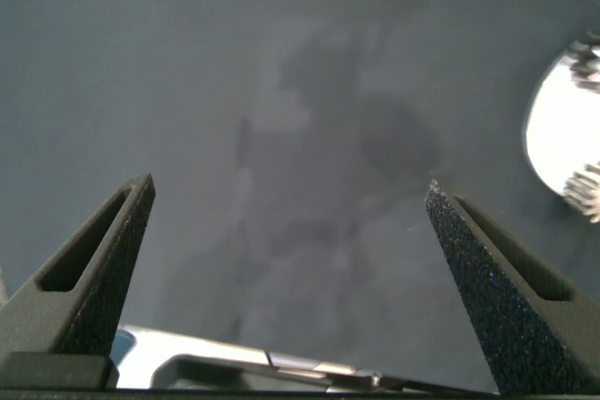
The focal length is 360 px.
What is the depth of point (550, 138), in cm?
27.4
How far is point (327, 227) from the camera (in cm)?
33.5
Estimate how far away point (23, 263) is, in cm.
40.9
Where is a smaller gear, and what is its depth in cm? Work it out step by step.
Location: (589, 190)
Opposite edges: (589, 164), (589, 216)
Size in pixels = 216 − 164 = 52 px
Actual size ≈ 4.0 cm
Distance = focal length × actual size ÷ size in pixels = 360 × 4.0 ÷ 52 = 27.7 cm
